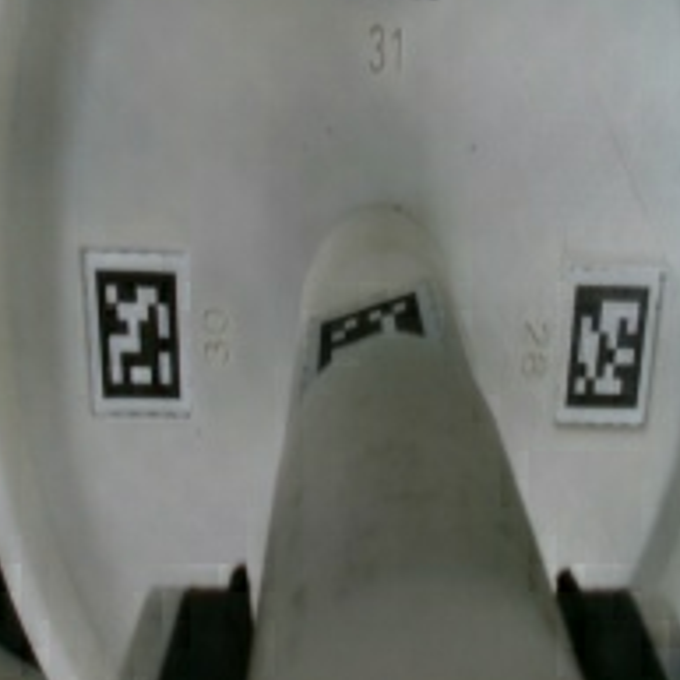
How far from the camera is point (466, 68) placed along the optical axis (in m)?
0.137

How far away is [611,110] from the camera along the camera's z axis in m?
0.139

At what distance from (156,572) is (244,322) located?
49 mm

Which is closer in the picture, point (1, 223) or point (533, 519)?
point (1, 223)

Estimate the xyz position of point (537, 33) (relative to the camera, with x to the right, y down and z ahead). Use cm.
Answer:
(4.9, -4.3, 13.6)

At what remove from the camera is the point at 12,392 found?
5.73 inches

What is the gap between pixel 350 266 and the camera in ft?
0.390

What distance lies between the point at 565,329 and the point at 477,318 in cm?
2.4

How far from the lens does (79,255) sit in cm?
14.4

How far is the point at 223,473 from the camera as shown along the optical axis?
156 mm

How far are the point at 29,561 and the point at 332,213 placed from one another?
0.305 feet

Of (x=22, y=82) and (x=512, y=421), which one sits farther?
(x=512, y=421)

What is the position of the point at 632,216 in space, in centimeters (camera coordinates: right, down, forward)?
(7.7, -1.8, 14.4)

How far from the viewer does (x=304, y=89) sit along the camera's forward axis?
0.451ft

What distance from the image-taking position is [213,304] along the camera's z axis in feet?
0.482

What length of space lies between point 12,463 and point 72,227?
37 mm

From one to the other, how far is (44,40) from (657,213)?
0.154 meters

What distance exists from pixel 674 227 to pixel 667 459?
0.038 meters

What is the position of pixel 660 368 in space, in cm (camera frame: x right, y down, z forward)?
(8.9, 0.4, 15.1)

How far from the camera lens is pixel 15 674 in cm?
16.2
